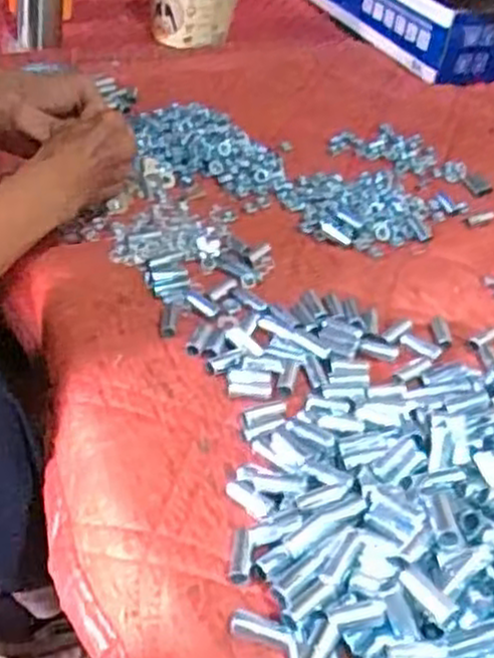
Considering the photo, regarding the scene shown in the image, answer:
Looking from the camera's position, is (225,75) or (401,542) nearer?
(401,542)

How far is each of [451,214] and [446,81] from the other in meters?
0.380

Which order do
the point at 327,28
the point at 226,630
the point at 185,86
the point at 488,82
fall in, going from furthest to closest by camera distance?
the point at 327,28, the point at 488,82, the point at 185,86, the point at 226,630

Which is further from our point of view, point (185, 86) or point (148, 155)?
point (185, 86)

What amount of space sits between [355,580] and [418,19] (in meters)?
0.929

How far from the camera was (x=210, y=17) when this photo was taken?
1125 mm

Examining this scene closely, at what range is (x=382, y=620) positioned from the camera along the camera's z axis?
46.6cm

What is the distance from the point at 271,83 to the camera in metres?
1.020

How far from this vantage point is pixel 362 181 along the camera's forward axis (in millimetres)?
879

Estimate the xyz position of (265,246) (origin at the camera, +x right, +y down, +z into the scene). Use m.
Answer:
(0.018, -0.081, 0.760)

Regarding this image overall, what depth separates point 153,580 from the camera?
1.614 feet

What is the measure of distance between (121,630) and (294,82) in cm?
75.0

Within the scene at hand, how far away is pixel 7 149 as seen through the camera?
831 millimetres

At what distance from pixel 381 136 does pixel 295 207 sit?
0.731 ft

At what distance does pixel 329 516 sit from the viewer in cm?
50.9

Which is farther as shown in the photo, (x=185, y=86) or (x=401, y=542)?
(x=185, y=86)

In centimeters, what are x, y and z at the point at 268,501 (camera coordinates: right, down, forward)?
(1.3, 11.1, 52.9)

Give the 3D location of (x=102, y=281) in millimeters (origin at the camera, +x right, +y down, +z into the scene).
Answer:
(-127, -42, 685)

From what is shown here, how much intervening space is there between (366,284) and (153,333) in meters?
0.223

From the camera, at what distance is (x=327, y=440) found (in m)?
0.571

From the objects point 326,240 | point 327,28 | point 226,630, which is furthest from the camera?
point 327,28

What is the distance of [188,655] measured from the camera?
18.01 inches

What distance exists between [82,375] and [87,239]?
0.185 metres
